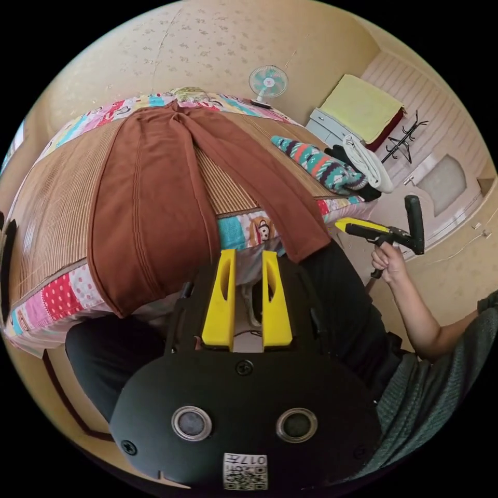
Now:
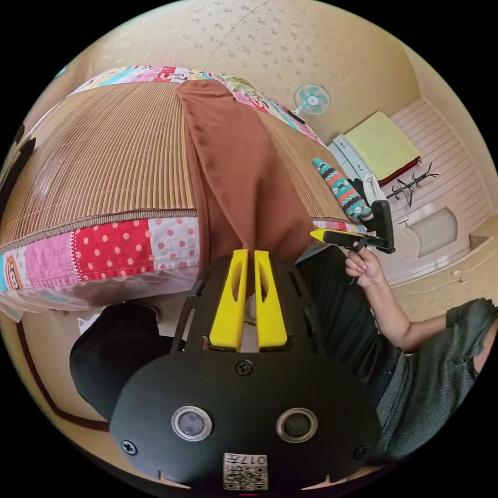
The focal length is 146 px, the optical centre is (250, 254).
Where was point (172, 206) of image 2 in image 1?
[78, 257]
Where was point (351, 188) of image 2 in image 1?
[325, 156]
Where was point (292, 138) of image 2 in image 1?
[245, 126]
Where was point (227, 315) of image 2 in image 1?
moved
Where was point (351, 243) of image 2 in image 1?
moved
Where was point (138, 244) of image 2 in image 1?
[66, 293]
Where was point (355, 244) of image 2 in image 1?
moved
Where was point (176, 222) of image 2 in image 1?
[80, 270]
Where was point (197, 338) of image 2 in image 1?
on the gripper
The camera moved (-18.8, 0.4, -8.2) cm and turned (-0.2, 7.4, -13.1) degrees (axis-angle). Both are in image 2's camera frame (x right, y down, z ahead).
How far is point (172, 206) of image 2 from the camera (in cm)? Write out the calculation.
In image 1: (78, 257)
Lens distortion: too large to triangulate
Depth: about 18.1 cm
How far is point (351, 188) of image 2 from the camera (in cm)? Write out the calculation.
In image 1: (325, 156)
Lens distortion: too large to triangulate
Depth: about 57.3 cm
